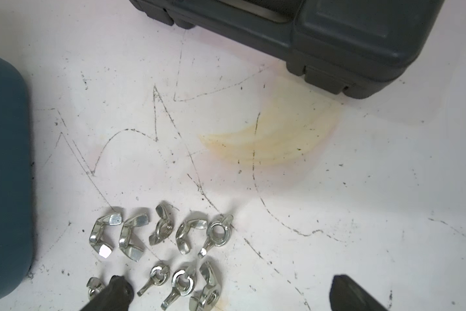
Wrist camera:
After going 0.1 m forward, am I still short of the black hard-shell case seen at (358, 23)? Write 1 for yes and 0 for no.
0

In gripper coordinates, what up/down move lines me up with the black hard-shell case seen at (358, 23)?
0.098 m up

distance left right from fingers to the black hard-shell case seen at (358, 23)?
0.070 m right

